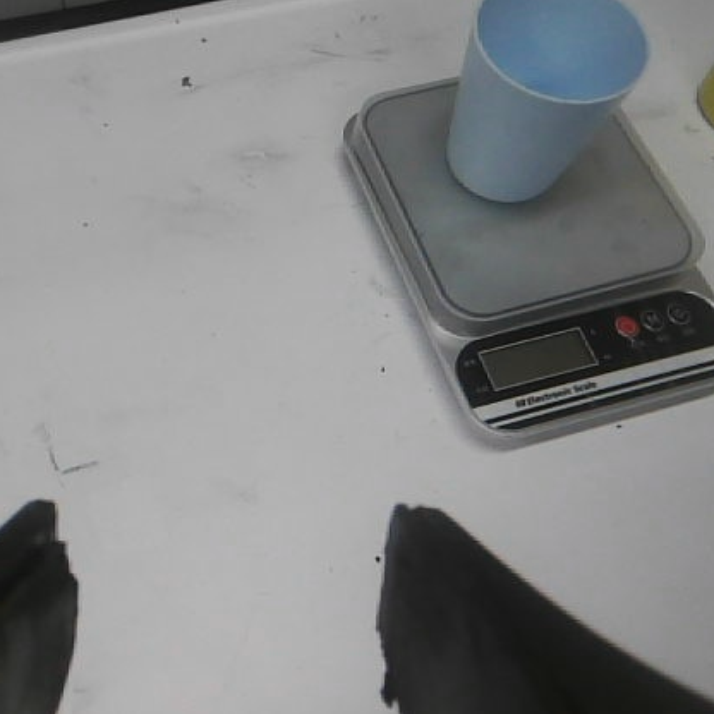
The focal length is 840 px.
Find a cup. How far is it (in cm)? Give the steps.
Position in the image: (551, 60)
Edges: (460, 77), (612, 112)
Apparent size = sqrt((612 - 460)^2 + (112 - 77)^2) = 156 px
Actual size: about 6.7 cm
Distance = focal length * actual size / apparent size = 840 * 6.7 / 156 = 36.1 cm
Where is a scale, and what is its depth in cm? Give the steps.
Position in the image: (570, 313)
Edges: (413, 301), (668, 186)
Apparent size = sqrt((668 - 413)^2 + (301 - 186)^2) = 280 px
Actual size: about 14.7 cm
Distance = focal length * actual size / apparent size = 840 * 14.7 / 280 = 44.1 cm
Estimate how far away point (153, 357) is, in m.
0.419
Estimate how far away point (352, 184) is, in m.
0.473
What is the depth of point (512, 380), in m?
0.398
